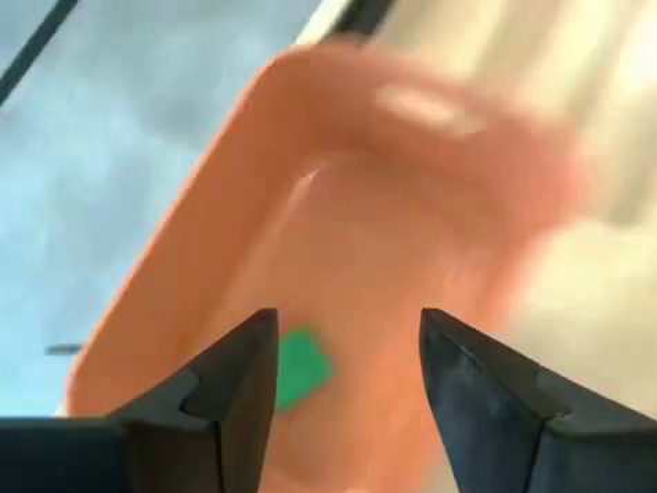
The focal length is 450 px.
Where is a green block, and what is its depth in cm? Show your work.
Position in the image: (304, 364)
Edges: (303, 398), (307, 329)
Apparent size = sqrt((307 - 303)^2 + (398 - 329)^2) = 69 px
Physical size ≈ 3.5 cm
Distance = focal length * physical size / apparent size = 450 * 3.5 / 69 = 22.8 cm
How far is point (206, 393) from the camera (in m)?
0.065
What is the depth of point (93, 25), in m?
1.057
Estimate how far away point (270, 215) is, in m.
0.257
